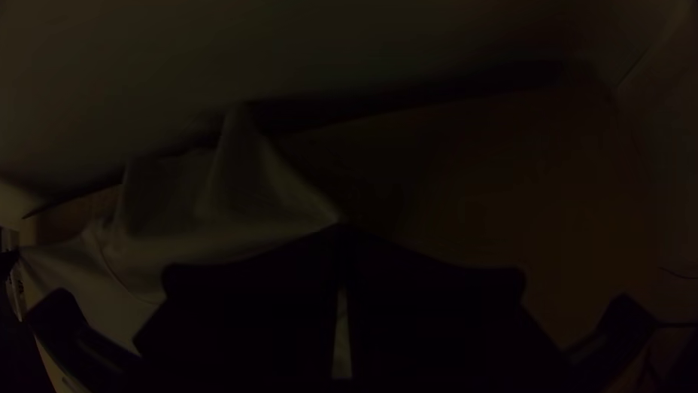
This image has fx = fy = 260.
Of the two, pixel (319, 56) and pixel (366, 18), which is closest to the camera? pixel (366, 18)
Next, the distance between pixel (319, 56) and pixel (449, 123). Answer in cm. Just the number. 10.1
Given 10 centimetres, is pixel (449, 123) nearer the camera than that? Nope.
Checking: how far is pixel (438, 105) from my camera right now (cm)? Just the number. 16.5
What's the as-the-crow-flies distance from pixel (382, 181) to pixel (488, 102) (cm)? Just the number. 10.1
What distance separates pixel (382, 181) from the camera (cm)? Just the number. 15.9
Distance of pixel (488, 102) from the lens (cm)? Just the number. 16.2
